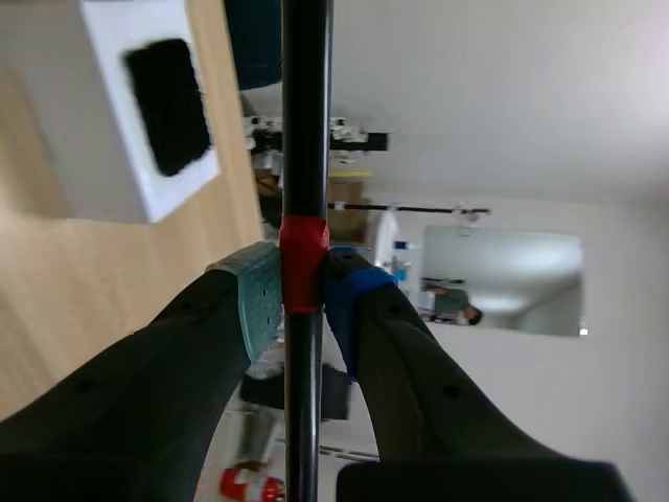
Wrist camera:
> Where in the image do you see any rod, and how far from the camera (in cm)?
column 304, row 126, 10.9 cm
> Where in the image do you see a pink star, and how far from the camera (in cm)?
no pink star in this image
